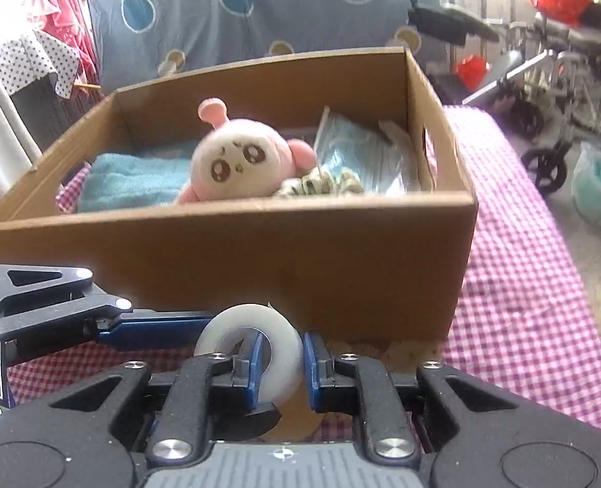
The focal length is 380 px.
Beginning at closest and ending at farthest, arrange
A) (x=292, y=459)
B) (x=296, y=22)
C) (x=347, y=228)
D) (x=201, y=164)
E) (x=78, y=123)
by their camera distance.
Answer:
1. (x=292, y=459)
2. (x=347, y=228)
3. (x=201, y=164)
4. (x=78, y=123)
5. (x=296, y=22)

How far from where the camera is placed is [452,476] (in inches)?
1.79

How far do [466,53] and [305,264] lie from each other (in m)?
1.766

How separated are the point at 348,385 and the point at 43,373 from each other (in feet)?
0.967

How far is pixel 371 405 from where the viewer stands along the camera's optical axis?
0.070 metres

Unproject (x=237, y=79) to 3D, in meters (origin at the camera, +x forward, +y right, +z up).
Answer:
(0.408, -0.071, 0.190)

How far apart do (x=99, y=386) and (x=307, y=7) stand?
176.2cm

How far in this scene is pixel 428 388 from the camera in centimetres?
7.9

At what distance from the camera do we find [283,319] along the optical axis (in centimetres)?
14.4

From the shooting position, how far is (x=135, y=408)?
0.237 feet

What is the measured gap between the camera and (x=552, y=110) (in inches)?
50.89

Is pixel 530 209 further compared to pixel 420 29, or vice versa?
pixel 420 29

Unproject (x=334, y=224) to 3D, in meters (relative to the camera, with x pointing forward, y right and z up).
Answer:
(0.184, 0.016, 0.009)

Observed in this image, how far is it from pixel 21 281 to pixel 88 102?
2220 mm

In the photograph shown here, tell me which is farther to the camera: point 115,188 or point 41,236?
point 115,188

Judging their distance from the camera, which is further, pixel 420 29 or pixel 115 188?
pixel 420 29

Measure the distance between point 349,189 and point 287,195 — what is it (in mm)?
50

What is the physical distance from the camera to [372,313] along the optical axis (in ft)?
0.750

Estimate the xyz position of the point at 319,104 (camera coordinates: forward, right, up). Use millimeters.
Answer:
(417, 23, 159)

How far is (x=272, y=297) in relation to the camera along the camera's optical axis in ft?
0.749

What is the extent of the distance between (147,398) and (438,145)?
24.7 centimetres

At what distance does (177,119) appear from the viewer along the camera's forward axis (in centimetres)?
44.8

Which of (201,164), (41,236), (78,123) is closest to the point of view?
(41,236)
